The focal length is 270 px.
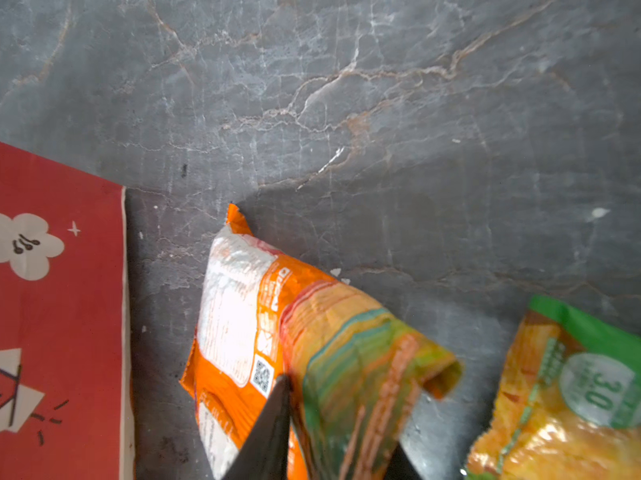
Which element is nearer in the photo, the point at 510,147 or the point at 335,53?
the point at 510,147

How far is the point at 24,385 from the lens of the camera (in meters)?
0.141

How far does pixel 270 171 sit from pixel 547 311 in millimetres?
144

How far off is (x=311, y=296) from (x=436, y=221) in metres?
0.072

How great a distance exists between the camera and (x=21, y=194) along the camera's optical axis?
158mm

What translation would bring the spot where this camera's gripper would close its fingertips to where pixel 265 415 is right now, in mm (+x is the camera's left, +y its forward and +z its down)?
(15, -17, -3)

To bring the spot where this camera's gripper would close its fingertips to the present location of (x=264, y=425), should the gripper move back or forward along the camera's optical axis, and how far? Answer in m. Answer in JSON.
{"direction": "back", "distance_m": 0.022}

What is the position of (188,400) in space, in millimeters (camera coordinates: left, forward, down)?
(96, 197, 110)

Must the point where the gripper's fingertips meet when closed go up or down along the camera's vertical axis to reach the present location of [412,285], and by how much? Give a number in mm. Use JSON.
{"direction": "up", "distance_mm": 30}

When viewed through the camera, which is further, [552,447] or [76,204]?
[76,204]

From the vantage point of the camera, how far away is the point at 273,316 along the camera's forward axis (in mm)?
100

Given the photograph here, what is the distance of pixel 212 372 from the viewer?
12.8 cm

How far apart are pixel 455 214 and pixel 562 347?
0.059m

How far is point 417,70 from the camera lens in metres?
0.127

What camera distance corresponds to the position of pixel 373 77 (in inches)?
5.31

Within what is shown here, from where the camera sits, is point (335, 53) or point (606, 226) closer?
point (606, 226)

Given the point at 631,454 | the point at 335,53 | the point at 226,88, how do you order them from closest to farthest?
the point at 631,454 < the point at 335,53 < the point at 226,88

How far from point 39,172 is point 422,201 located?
228mm

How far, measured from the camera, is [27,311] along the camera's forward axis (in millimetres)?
148

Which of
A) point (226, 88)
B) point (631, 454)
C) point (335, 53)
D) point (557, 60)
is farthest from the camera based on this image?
point (226, 88)

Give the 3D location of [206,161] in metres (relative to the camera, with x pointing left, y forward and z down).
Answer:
(0.076, 0.182, -0.050)

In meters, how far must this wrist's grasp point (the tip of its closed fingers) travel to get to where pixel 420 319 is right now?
0.062

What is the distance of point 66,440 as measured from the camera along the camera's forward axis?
14.9 centimetres

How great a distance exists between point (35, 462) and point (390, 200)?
8.61 inches

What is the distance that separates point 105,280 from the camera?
0.187 metres

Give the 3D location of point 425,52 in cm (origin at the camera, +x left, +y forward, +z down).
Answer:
(-4.9, 12.5, -8.2)

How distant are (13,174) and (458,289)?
251 millimetres
